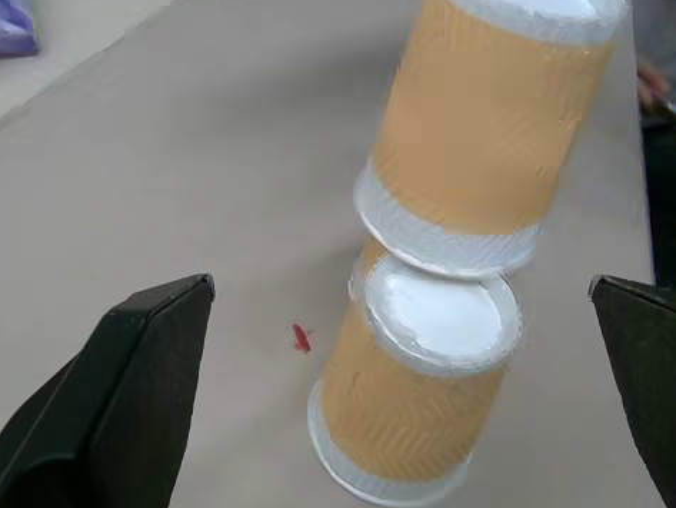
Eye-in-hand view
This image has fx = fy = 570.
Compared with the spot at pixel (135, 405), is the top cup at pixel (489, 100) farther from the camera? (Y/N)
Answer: Y
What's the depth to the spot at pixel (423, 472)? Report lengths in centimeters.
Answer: Estimated at 20.0 cm.
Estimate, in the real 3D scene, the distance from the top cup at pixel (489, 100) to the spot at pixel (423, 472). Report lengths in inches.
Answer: It's about 5.1 in.
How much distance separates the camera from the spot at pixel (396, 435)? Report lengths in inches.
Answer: Depth: 7.3 in.
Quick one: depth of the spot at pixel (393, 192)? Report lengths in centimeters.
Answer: Roughly 17.9 cm from the viewpoint.
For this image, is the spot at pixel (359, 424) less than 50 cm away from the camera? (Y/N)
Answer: Y
